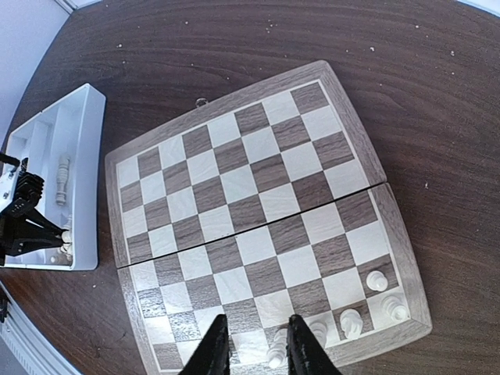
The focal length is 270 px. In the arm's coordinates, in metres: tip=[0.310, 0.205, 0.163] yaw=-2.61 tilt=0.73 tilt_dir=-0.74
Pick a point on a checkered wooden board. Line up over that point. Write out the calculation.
Checkered wooden board: at (273, 159)
Going straight down, the gripper lands at: (296, 289)
Error right in the image ~ -0.015 m
Error up in the image ~ 0.116 m
Image right, in the arm's axes = (cos(yaw), sin(yaw)) = (cos(-2.61), sin(-2.61)) = (-0.862, -0.507)
Image up, in the arm's axes = (-sin(yaw), cos(yaw)) = (0.507, -0.862)
Move = error right * image right + error up * image up = -0.015 * (-0.862, -0.507) + 0.116 * (0.507, -0.862) = (0.072, -0.092) m
Goal = tip + move = (0.310, 0.205) + (0.072, -0.092) = (0.382, 0.113) m
Distance to move = sqrt(0.072**2 + (-0.092)**2) = 0.117 m
Lined up before moving (within 0.02 m)? 0.117 >= 0.02, so no
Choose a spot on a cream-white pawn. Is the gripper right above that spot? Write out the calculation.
Cream-white pawn: at (351, 322)
Going straight down, the gripper lands at: (296, 289)
Error right in the image ~ 0.043 m
Error up in the image ~ -0.023 m
Image right, in the arm's axes = (cos(yaw), sin(yaw)) = (cos(-2.61), sin(-2.61)) = (-0.862, -0.507)
Image up, in the arm's axes = (-sin(yaw), cos(yaw)) = (0.507, -0.862)
Move = error right * image right + error up * image up = 0.043 * (-0.862, -0.507) + (-0.023) * (0.507, -0.862) = (-0.049, -0.002) m
Goal = tip + move = (0.310, 0.205) + (-0.049, -0.002) = (0.261, 0.203) m
Distance to move = sqrt((-0.049)**2 + (-0.002)**2) = 0.049 m
Lined up (within 0.02 m)? 0.049 >= 0.02, so no
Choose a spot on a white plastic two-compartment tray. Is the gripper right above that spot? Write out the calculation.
White plastic two-compartment tray: at (68, 126)
Going straight down, the gripper lands at: (296, 289)
Error right in the image ~ -0.357 m
Error up in the image ~ 0.225 m
Image right, in the arm's axes = (cos(yaw), sin(yaw)) = (cos(-2.61), sin(-2.61)) = (-0.862, -0.507)
Image up, in the arm's axes = (-sin(yaw), cos(yaw)) = (0.507, -0.862)
Move = error right * image right + error up * image up = -0.357 * (-0.862, -0.507) + 0.225 * (0.507, -0.862) = (0.422, -0.013) m
Goal = tip + move = (0.310, 0.205) + (0.422, -0.013) = (0.732, 0.192) m
Distance to move = sqrt(0.422**2 + (-0.013)**2) = 0.422 m
Lined up (within 0.02 m)? 0.422 >= 0.02, so no
